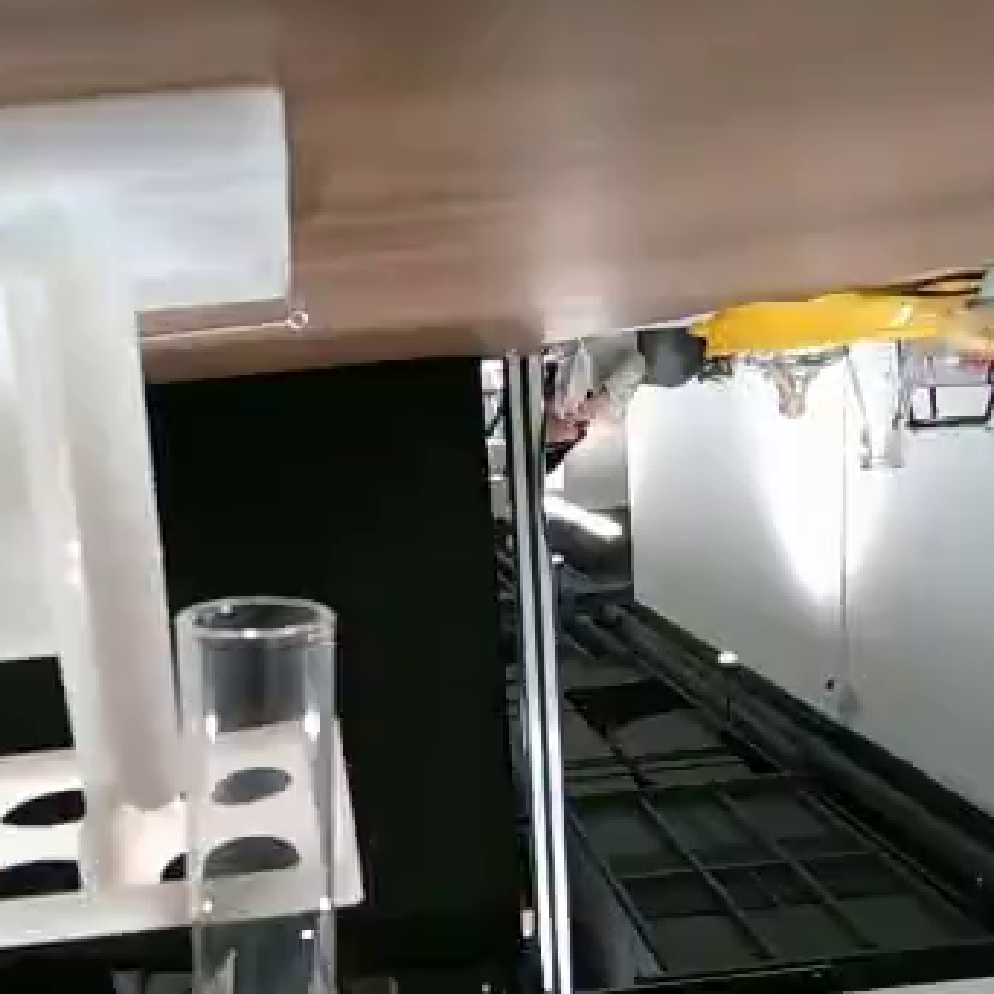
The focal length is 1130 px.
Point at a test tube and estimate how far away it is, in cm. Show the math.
Pixel: (257, 658)
Edges: (192, 975), (331, 970)
Apparent size = sqrt((331 - 192)^2 + (975 - 970)^2) = 139 px
True size: about 1.7 cm
Distance from the camera = focal length * true size / apparent size = 1130 * 1.7 / 139 = 13.8 cm
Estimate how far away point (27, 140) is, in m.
0.11
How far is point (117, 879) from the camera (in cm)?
15.2
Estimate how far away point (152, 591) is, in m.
0.13
